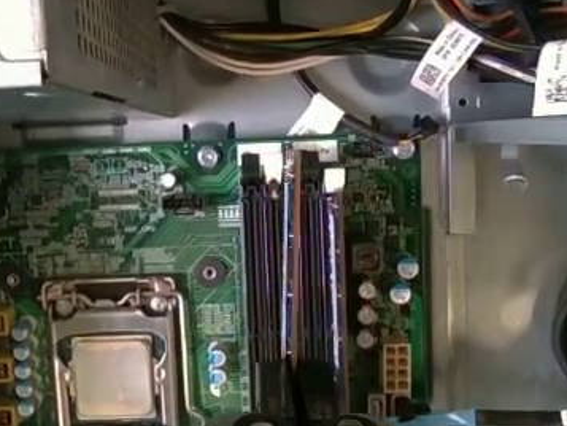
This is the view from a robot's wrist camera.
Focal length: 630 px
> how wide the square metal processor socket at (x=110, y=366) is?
3.1 cm
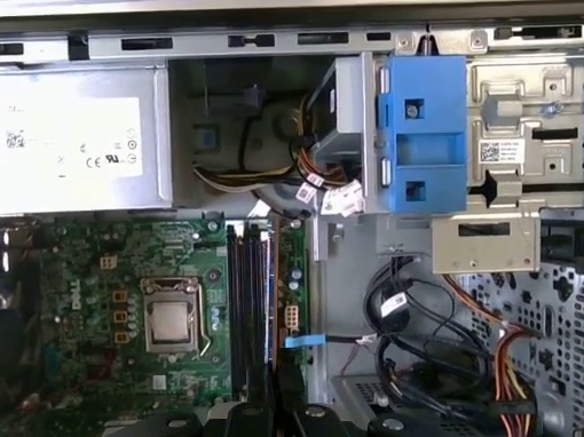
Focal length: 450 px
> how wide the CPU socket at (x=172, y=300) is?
4.9 cm
